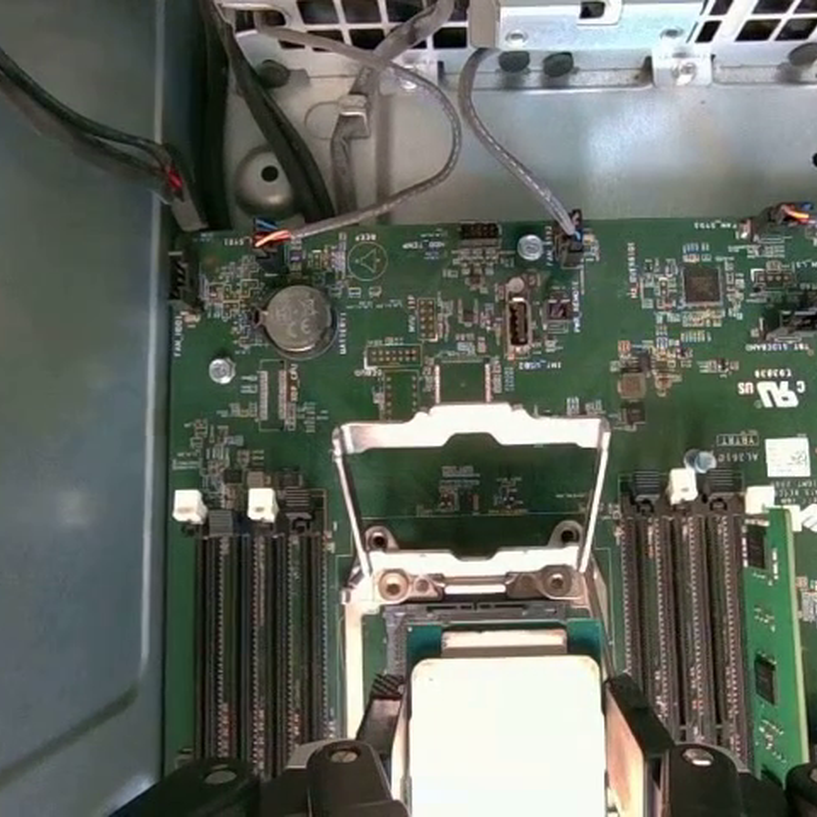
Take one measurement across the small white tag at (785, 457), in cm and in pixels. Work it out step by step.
True span: about 1.3 cm
Edges: (766, 457), (809, 457)
Apparent span = 809 - 766 = 43 px
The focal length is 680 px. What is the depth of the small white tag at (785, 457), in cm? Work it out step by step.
Distance = focal length * true span / apparent span = 680 * 1.3 / 43 = 20.6 cm
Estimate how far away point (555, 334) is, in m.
0.204
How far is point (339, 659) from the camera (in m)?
0.193
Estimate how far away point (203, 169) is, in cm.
22.3
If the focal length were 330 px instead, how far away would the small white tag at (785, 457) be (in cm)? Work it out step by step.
Distance = focal length * true span / apparent span = 330 * 1.3 / 43 = 10.0 cm
